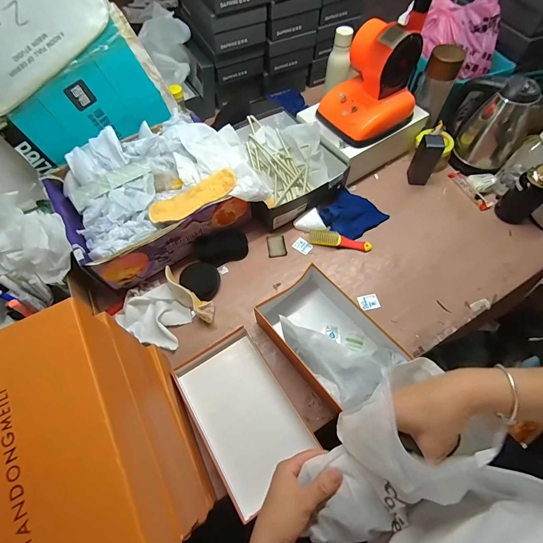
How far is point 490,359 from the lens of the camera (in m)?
1.053

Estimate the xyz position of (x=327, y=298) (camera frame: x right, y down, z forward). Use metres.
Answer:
(0.130, 0.063, 0.719)

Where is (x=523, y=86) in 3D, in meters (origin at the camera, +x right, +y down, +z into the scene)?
(0.580, -0.425, 0.712)

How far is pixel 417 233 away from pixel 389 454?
0.629 m

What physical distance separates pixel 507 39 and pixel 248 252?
992 mm

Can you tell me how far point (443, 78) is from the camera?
0.804m

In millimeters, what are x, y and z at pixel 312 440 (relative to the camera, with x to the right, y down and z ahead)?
(75, 308, 564)

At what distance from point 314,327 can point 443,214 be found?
482 millimetres

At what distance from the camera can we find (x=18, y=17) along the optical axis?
58.2 centimetres

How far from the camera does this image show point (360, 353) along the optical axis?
65.6 centimetres

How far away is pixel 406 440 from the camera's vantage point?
0.337 m

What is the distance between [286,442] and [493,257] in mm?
656

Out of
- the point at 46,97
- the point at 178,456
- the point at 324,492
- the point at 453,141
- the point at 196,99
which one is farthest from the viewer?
the point at 196,99

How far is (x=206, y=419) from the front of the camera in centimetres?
59.6

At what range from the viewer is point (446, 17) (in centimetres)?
87.5

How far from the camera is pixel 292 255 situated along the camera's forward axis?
78.1cm

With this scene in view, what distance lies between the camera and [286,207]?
0.770 meters

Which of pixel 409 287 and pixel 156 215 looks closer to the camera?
pixel 156 215

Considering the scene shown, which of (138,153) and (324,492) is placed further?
(138,153)

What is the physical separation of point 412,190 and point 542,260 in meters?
0.351

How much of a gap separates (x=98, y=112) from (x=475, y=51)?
1.004 m

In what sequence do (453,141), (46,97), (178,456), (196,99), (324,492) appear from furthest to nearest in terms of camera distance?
(196,99) → (453,141) → (46,97) → (178,456) → (324,492)

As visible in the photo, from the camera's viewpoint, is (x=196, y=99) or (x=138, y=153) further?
(x=196, y=99)
